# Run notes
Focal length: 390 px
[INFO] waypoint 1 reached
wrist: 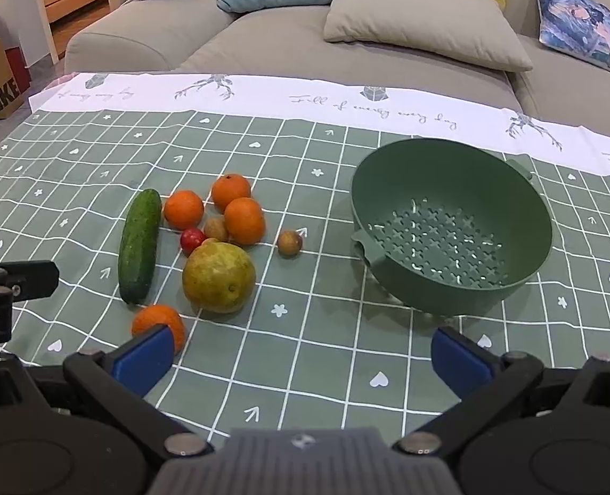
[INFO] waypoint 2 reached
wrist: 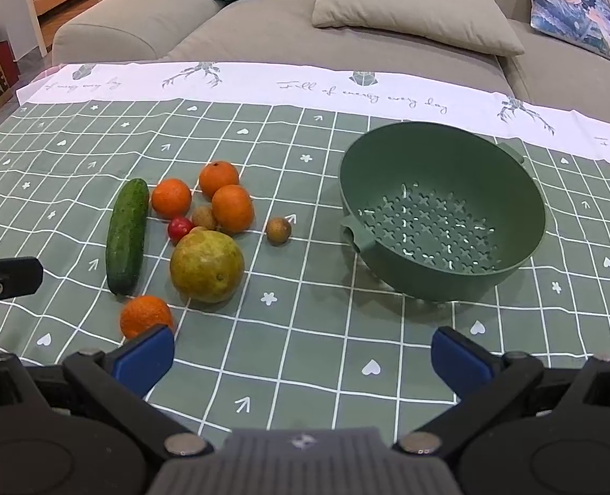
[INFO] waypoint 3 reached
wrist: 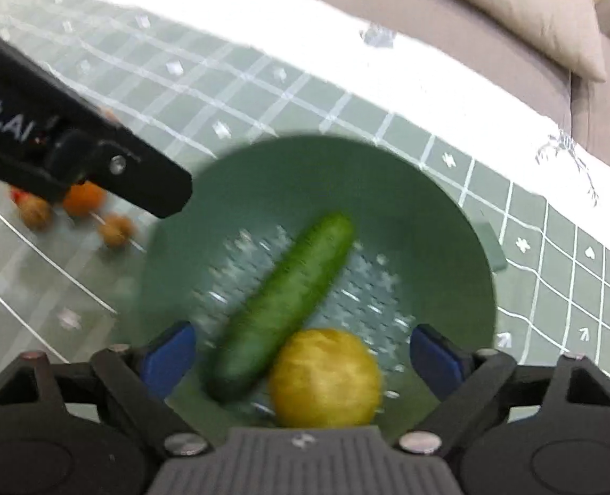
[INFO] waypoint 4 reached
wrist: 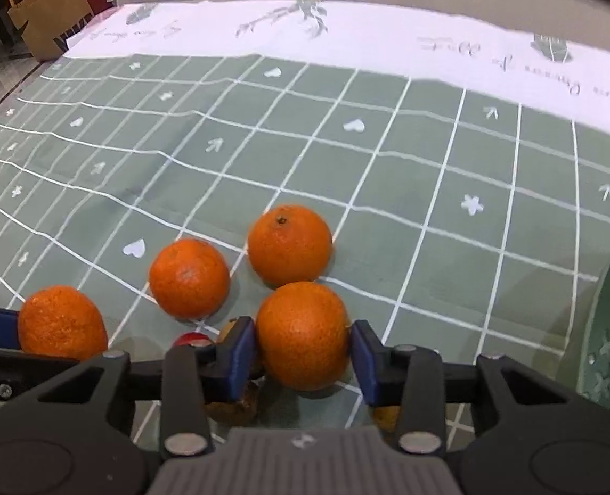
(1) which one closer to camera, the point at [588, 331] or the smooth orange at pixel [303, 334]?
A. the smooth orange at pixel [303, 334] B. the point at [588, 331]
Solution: B.
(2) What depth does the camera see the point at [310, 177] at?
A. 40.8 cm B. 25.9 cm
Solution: B.
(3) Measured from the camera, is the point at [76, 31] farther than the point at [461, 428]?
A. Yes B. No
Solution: A.
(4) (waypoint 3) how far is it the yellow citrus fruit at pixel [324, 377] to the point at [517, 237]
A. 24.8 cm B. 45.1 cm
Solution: A.
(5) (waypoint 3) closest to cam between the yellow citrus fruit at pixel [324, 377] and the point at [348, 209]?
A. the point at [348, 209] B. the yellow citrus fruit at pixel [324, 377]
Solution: B.
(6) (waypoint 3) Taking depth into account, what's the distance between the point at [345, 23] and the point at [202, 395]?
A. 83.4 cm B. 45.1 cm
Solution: B.
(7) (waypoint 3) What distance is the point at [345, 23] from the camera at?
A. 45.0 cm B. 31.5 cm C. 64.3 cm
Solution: A.
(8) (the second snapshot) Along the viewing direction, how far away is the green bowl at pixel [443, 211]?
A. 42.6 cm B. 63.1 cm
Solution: A.
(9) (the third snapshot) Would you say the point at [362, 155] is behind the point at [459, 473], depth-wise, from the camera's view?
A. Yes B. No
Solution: A.
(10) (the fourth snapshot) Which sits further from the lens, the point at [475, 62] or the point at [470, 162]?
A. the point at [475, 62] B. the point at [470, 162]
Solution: A.
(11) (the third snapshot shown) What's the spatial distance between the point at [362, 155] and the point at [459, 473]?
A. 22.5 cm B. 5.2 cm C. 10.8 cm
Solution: A.
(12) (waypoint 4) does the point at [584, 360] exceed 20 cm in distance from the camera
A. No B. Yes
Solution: A.
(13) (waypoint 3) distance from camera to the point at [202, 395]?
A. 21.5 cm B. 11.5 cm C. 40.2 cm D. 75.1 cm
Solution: A.
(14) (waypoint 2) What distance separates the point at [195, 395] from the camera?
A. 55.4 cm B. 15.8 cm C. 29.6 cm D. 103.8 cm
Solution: C.
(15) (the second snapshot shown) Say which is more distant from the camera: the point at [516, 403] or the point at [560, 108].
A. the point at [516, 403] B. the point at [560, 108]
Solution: B.
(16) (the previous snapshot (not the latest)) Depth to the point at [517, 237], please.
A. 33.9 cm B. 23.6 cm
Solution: A.
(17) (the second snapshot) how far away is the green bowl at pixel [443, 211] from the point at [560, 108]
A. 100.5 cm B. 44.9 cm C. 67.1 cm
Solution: B.
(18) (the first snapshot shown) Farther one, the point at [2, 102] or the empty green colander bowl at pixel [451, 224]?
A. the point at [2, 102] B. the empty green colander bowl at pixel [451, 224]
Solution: A.
